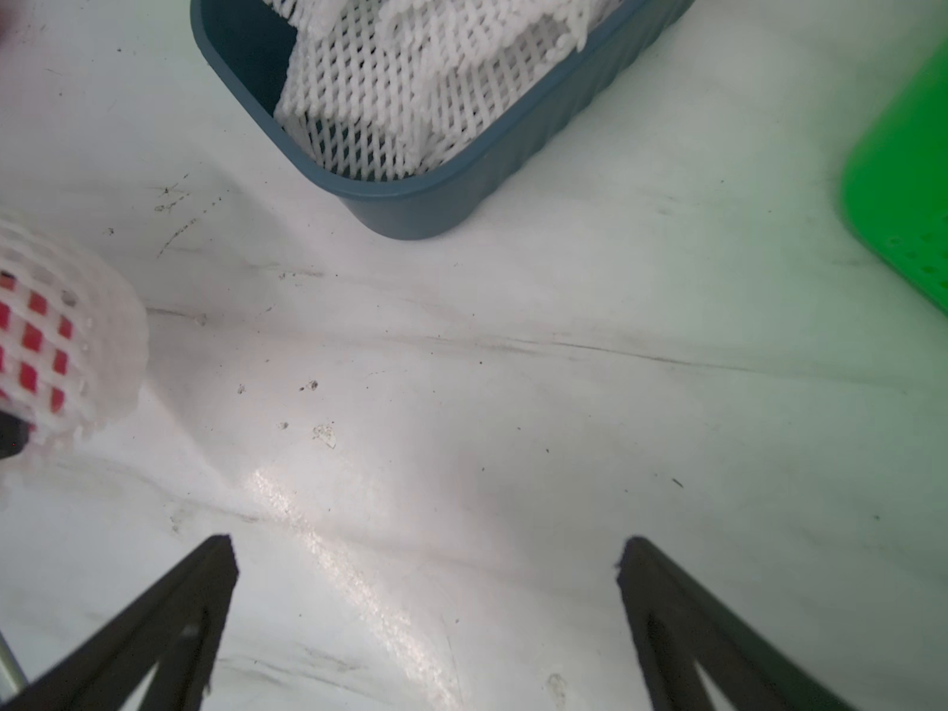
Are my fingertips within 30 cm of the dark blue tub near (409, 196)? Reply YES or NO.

YES

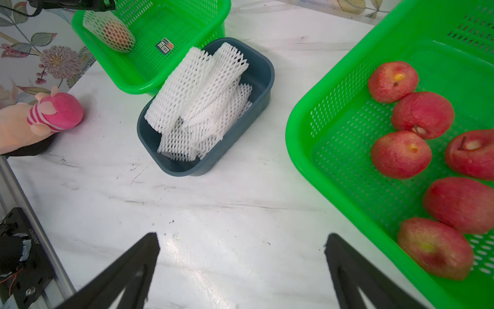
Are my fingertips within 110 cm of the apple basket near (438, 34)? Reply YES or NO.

YES

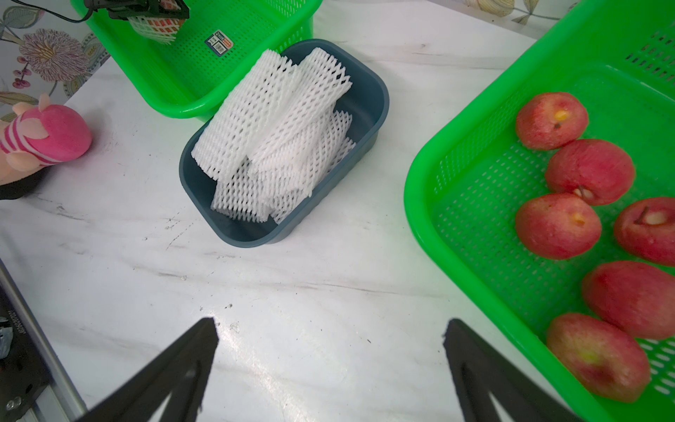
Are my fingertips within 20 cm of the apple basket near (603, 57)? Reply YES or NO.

NO

